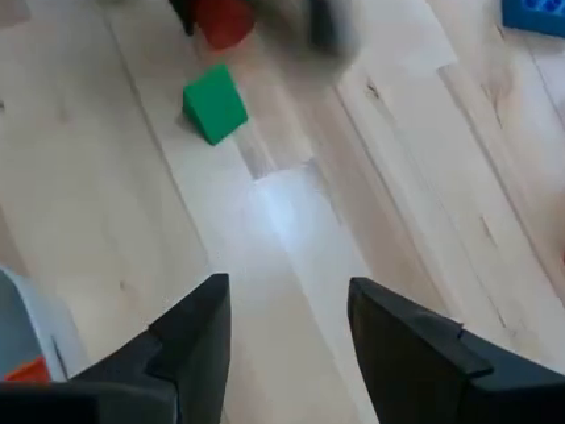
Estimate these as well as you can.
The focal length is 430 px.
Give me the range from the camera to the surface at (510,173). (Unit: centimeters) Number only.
30.2
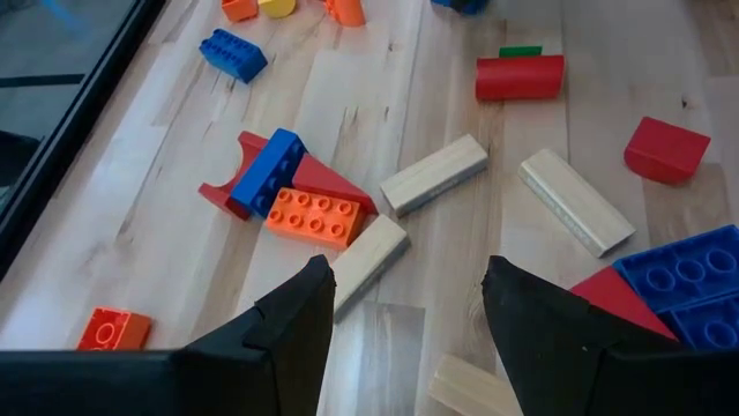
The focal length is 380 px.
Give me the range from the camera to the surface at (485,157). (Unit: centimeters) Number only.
25.9
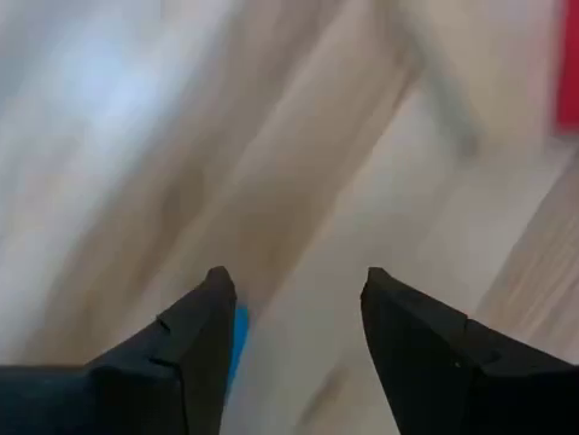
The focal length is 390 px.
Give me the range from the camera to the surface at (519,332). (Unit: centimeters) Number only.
20.3
